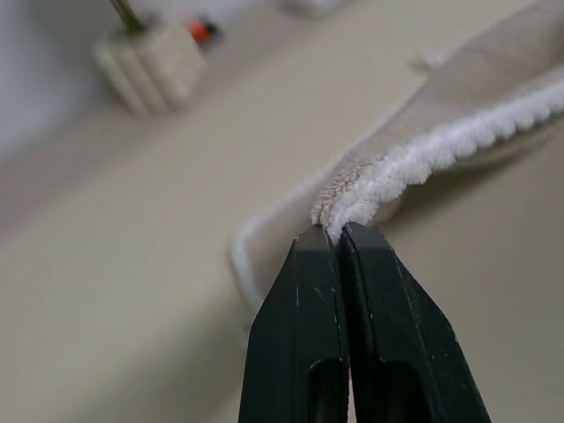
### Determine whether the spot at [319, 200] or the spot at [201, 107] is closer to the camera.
The spot at [319, 200]

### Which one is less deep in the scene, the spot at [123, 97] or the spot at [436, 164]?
The spot at [436, 164]

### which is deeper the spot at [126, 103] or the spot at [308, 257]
The spot at [126, 103]

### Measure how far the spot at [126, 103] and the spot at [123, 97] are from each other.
0.9 centimetres

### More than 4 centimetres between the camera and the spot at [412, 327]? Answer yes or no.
Yes

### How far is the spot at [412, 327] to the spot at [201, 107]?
38.4 centimetres

